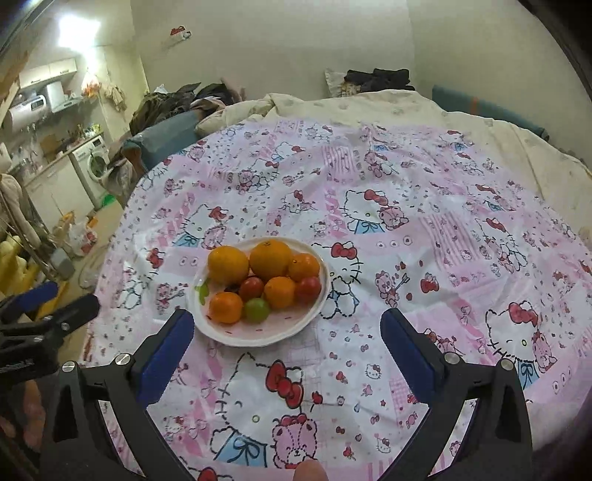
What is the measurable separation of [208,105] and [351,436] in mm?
1130

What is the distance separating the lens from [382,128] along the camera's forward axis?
744mm

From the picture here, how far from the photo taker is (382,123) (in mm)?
829

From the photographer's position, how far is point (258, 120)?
32.25 inches

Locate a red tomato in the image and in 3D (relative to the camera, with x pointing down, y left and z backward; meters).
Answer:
[252,288], at (0.053, 0.044, -0.288)

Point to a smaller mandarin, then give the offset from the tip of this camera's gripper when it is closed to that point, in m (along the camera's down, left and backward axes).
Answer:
(304, 267), offset (-0.009, -0.022, -0.166)

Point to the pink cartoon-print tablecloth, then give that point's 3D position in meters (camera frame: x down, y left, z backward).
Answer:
[426,237], at (-0.014, -0.216, -0.307)

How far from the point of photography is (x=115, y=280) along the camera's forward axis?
14.63 inches

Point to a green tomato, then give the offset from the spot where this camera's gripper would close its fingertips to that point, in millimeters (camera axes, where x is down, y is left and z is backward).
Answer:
(256, 310), offset (42, 38, -144)

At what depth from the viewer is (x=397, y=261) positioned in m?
0.298

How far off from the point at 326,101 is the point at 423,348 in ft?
4.504

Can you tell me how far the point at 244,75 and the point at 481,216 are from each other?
1.585m

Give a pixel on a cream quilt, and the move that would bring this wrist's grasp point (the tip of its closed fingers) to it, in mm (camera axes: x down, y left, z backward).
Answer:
[370,107], offset (-773, -445, -864)

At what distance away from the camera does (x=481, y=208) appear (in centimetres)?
33.4

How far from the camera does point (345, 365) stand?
21.3cm

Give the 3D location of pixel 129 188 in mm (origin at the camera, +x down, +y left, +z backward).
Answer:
(-228, 618, -724)

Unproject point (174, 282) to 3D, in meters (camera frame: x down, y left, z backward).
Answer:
(0.057, 0.179, -0.329)

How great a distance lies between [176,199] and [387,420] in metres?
0.562

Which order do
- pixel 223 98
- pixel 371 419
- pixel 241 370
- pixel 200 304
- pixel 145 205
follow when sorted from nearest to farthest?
pixel 371 419
pixel 241 370
pixel 200 304
pixel 145 205
pixel 223 98

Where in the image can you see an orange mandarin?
[226, 307]

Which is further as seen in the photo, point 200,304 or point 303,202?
point 303,202

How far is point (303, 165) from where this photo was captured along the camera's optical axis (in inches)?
21.20

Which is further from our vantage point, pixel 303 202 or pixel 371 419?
pixel 303 202
